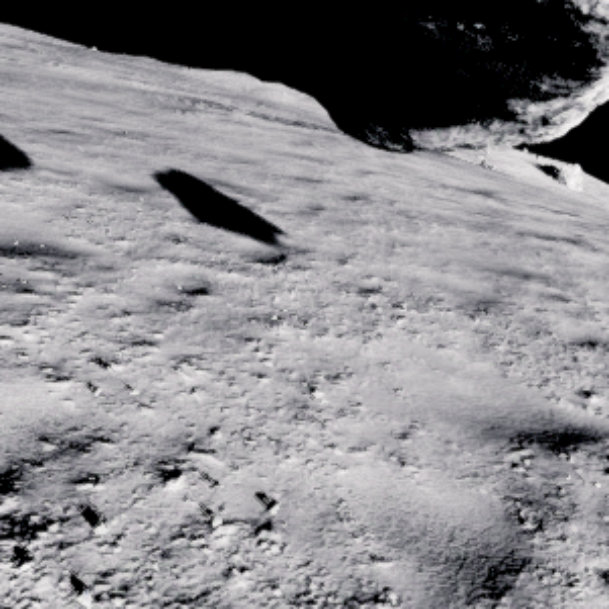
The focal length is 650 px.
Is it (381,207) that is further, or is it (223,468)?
(381,207)

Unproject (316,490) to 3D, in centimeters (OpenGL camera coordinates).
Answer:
(5, -91, -318)

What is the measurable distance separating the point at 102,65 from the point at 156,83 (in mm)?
2529

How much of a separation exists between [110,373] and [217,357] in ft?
2.48

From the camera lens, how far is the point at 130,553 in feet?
8.24

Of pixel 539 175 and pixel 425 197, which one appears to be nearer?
pixel 425 197

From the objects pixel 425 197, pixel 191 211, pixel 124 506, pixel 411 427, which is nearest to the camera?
pixel 124 506

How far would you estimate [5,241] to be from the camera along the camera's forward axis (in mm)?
5042

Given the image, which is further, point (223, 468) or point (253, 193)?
point (253, 193)

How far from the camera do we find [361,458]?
3544mm

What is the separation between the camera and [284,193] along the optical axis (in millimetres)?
9395

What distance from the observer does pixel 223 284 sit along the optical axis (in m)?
5.43

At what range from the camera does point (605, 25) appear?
2.98 ft

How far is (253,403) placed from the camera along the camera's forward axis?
3.78 meters

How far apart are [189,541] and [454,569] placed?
118cm

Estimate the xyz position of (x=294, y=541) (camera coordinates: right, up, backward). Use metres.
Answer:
(-0.05, -1.02, -2.82)

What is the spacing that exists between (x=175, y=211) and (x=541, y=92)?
6.18m

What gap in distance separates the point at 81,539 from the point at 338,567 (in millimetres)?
1057

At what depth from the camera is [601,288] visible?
8.60m

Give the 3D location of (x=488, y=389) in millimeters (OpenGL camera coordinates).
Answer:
(1334, -617, -4809)

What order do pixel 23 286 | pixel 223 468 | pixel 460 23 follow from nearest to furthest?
pixel 460 23
pixel 223 468
pixel 23 286

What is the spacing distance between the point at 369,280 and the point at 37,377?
3781 millimetres

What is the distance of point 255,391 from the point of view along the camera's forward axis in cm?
392
